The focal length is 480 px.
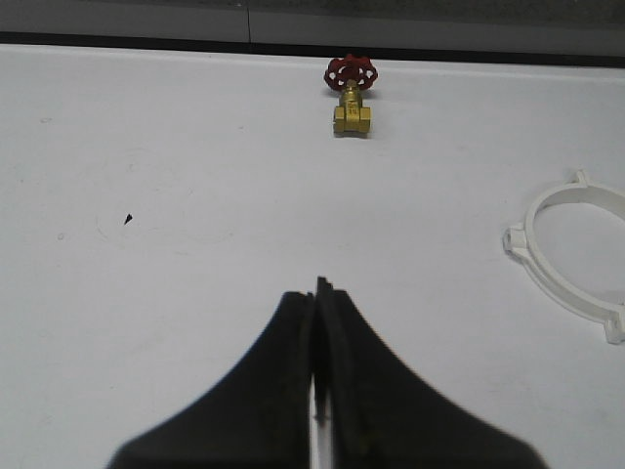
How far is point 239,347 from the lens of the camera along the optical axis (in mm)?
334

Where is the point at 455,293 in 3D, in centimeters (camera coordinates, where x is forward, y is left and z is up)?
(36.6, -10.8, -6.2)

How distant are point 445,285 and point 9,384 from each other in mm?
310

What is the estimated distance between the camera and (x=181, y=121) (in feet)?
1.524

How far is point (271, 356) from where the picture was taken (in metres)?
0.089

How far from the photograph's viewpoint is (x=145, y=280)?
0.361m

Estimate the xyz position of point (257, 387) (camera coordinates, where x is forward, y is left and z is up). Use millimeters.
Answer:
(76, 9, -28)

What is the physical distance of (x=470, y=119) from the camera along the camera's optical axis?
484 millimetres

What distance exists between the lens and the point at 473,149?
0.459 m

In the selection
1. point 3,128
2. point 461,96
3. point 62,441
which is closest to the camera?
point 62,441

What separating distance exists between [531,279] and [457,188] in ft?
0.330

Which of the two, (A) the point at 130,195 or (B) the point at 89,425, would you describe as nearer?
(B) the point at 89,425

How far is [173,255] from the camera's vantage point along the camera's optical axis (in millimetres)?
375

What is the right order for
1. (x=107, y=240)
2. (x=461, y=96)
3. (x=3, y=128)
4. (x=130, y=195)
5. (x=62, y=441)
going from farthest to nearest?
(x=461, y=96)
(x=3, y=128)
(x=130, y=195)
(x=107, y=240)
(x=62, y=441)

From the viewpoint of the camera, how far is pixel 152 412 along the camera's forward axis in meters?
0.306

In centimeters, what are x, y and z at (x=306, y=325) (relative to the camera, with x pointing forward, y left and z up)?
(10.5, 0.2, -2.5)

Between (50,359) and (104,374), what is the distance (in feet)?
0.131

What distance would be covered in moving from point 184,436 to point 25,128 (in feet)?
1.554

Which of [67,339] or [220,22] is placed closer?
[67,339]

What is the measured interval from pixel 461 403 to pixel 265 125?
0.295 meters

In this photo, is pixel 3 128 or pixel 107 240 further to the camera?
pixel 3 128

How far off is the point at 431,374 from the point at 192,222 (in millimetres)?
217

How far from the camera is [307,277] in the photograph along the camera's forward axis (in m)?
0.369
